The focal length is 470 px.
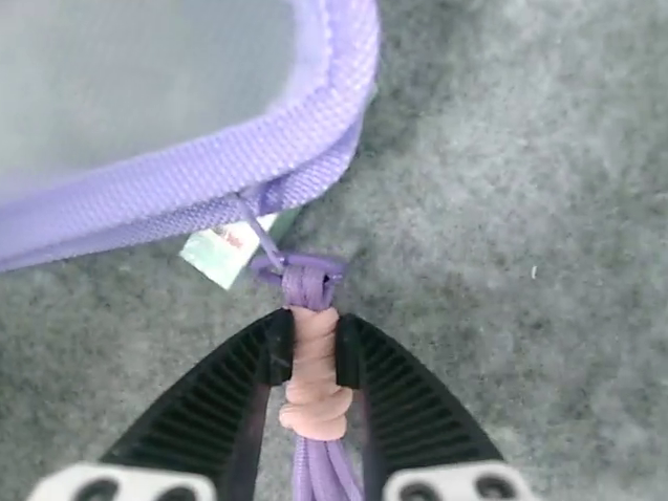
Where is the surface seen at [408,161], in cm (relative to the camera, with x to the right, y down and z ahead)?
(1.9, -2.3, 12.3)

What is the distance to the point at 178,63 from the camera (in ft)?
0.41

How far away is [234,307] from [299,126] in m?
0.07

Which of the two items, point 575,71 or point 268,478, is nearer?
point 575,71

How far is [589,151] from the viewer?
0.12 meters

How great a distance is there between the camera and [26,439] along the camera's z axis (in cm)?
14.2

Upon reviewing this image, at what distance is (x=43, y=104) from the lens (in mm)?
127

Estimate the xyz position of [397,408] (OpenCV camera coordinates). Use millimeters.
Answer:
(13, 31, 94)

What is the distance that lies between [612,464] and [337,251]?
0.321 feet

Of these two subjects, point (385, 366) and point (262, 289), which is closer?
point (385, 366)

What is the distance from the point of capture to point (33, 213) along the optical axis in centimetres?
8.5

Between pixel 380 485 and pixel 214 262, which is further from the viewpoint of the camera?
pixel 214 262

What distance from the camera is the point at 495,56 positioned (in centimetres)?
11.8

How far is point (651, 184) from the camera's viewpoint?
120mm

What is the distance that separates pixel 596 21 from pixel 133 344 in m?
0.15

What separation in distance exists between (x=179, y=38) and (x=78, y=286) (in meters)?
0.07

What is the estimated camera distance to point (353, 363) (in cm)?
11.2
